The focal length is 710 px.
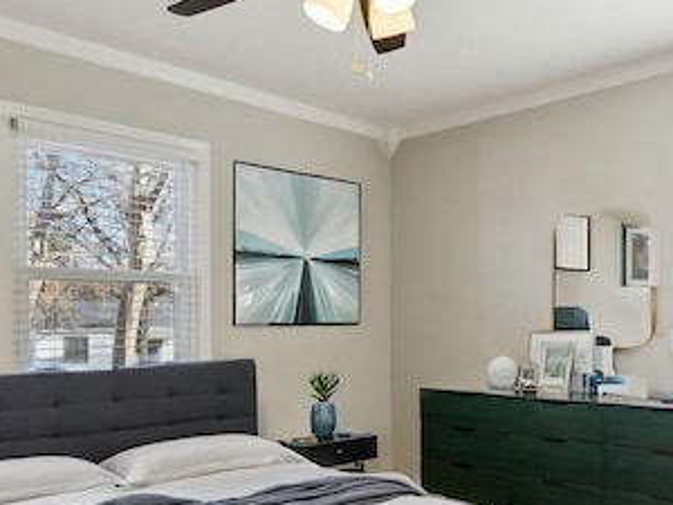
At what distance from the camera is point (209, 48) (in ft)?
12.9

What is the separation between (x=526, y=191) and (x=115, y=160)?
243 centimetres

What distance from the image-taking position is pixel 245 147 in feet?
14.9

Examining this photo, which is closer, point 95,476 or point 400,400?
point 95,476

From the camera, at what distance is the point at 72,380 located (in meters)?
3.53

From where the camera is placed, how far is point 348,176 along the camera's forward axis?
5.09 metres

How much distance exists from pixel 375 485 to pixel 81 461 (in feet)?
4.47

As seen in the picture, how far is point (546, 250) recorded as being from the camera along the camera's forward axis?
172 inches

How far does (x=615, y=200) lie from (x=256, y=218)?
7.03 ft

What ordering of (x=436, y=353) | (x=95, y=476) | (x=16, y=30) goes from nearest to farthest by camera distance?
(x=95, y=476), (x=16, y=30), (x=436, y=353)

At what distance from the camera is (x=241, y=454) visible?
11.4ft

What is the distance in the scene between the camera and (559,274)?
4.26 meters

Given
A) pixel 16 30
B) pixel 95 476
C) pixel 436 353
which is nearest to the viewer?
pixel 95 476

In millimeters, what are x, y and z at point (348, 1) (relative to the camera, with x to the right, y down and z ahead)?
(44, -740, 2229)

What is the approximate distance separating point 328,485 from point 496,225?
237cm

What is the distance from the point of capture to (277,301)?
14.9ft

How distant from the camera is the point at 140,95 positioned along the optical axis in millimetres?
4105

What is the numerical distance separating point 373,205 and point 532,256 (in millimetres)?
1305

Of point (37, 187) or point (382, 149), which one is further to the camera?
point (382, 149)

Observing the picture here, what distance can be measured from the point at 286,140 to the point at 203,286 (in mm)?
1154

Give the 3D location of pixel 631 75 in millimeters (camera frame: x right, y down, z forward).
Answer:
(1642, -974, 3975)

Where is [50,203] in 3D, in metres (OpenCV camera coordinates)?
(-1.43, -0.23, 3.77)

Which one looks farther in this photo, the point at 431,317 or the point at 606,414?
the point at 431,317
